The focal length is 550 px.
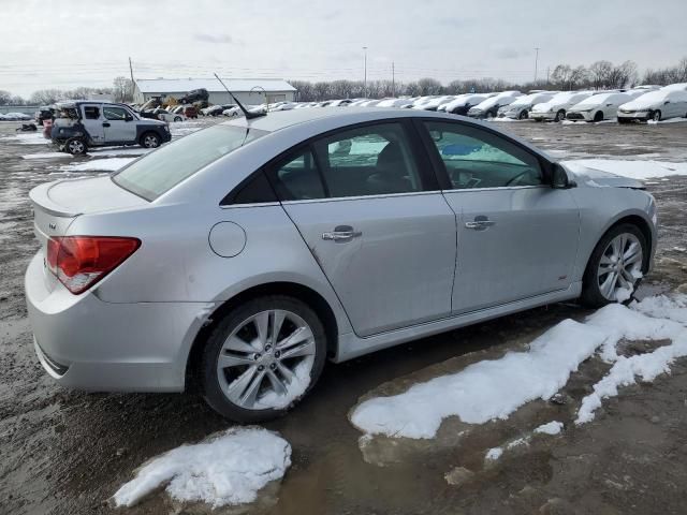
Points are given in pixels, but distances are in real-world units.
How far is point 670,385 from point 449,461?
1573 millimetres

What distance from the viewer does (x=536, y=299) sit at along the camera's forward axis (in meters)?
3.86

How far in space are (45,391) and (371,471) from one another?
2.14 meters

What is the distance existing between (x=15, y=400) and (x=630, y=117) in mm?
32164

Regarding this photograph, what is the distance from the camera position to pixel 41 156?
2034 centimetres

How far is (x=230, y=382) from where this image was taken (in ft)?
9.34

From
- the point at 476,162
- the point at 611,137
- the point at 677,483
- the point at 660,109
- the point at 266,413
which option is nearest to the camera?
the point at 677,483

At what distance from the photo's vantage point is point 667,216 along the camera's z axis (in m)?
7.77

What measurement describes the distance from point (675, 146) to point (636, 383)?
701 inches

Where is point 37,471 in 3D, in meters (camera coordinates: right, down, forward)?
(-1.47, 1.03, 2.63)

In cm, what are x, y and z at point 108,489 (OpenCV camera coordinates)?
(-107, 106, 248)

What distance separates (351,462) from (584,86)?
8816cm

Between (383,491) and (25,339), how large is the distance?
10.1ft

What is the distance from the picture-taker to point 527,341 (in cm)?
380

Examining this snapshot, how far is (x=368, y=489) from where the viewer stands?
2.44 metres

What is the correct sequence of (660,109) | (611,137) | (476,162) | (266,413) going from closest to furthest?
(266,413) < (476,162) < (611,137) < (660,109)

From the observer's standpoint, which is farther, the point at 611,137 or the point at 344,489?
the point at 611,137

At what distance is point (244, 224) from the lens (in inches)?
107

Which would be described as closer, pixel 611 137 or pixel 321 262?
pixel 321 262

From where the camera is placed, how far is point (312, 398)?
3209mm

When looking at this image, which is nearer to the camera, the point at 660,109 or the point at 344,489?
the point at 344,489

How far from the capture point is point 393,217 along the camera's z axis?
3096mm

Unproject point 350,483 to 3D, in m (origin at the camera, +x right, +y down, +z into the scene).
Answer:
(0.03, 1.03, 2.48)
